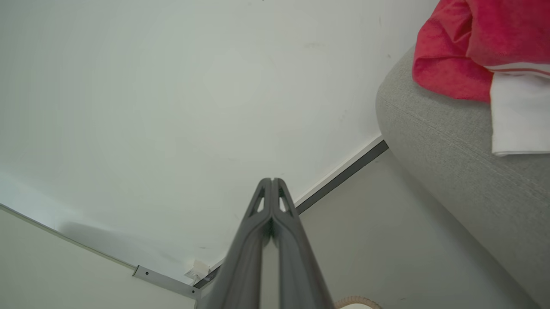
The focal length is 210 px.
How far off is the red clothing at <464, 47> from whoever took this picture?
It's 7.8 in away.
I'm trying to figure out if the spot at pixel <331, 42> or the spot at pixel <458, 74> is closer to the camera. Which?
The spot at pixel <458, 74> is the nearer one.
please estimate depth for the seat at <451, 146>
Around 9.1 in.
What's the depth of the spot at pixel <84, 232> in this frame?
About 35.4 in.
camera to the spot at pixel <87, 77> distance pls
That's 22.1 in.
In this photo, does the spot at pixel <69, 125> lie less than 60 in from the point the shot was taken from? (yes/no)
yes
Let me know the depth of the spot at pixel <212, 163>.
I'd estimate 28.7 in.
